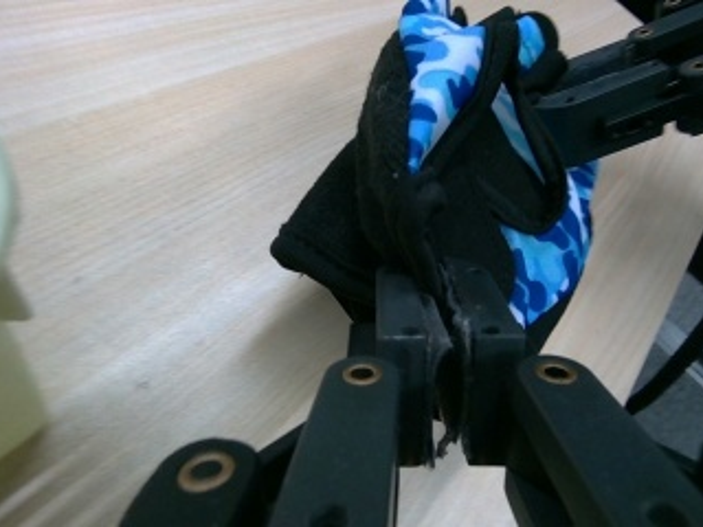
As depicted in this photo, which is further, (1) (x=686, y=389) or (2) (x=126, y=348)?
(1) (x=686, y=389)

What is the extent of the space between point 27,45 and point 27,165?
50 millimetres

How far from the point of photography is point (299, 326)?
0.140 m

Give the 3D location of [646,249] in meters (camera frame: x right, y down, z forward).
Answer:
(0.140, -0.007, 0.214)

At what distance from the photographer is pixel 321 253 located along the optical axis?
0.099 m

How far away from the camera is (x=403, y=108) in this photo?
0.094 m

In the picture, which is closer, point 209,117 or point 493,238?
point 493,238

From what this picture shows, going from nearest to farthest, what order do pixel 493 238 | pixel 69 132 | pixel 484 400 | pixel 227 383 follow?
pixel 484 400 < pixel 493 238 < pixel 227 383 < pixel 69 132

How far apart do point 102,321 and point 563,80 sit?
0.152 meters

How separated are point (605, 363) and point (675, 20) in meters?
0.123

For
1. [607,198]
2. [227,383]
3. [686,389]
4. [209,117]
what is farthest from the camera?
[686,389]

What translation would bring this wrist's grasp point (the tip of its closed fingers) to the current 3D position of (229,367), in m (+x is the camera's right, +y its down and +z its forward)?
(-0.051, 0.020, 0.015)

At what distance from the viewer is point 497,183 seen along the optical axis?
0.108 meters

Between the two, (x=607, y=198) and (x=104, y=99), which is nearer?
(x=104, y=99)

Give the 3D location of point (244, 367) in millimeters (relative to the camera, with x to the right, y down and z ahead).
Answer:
(-28, 28, 129)

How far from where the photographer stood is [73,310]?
123 mm

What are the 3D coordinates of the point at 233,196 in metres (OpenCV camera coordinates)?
(-0.037, -0.021, 0.156)

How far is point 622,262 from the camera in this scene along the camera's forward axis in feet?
0.665

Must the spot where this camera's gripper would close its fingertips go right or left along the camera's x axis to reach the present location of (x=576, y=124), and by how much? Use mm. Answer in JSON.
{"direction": "right", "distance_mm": 50}

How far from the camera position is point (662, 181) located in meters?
0.251

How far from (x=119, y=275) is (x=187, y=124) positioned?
0.199 feet

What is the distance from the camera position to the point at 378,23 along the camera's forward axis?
236mm

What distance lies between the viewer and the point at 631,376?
17.1cm

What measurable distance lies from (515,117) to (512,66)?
0.042 feet

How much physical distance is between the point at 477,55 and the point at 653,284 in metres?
0.157

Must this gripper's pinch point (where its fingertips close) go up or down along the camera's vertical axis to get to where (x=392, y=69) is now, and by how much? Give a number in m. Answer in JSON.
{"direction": "up", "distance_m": 0.048}

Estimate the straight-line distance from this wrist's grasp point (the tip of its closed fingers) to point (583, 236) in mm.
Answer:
45
